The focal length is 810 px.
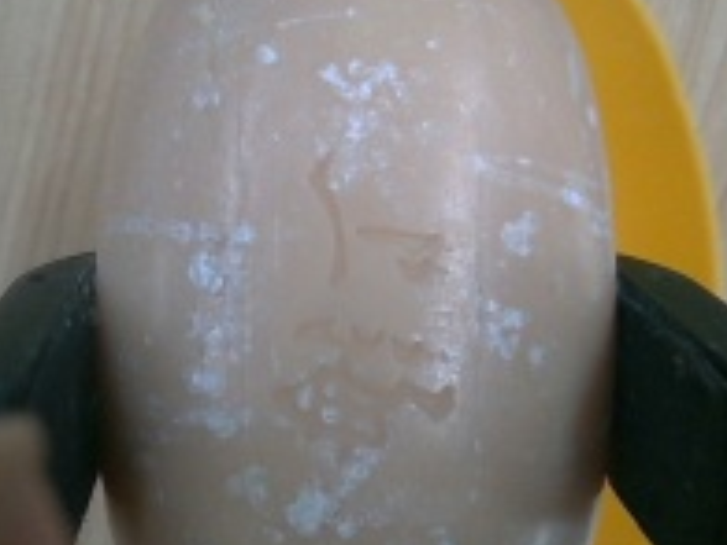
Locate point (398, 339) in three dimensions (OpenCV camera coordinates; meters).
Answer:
(0.003, 0.006, 0.073)

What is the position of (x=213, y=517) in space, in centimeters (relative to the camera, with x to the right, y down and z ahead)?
(-1.4, 2.3, 7.4)

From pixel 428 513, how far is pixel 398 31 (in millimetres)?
45

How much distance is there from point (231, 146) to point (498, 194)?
0.083 ft

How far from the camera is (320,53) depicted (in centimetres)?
7.6

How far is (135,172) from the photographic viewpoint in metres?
0.079

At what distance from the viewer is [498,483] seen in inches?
2.99

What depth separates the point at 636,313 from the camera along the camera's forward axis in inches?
3.35

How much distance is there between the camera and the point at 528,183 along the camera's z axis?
79 mm

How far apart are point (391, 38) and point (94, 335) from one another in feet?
0.138

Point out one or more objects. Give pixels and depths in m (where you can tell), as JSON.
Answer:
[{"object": "pale beige egg", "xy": [357, 309], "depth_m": 0.072}, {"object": "yellow egg cup", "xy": [643, 142]}]

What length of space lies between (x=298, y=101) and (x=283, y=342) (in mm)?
22

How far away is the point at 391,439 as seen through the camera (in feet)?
0.239

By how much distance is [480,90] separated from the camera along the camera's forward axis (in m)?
0.078

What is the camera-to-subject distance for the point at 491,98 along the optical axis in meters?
0.078
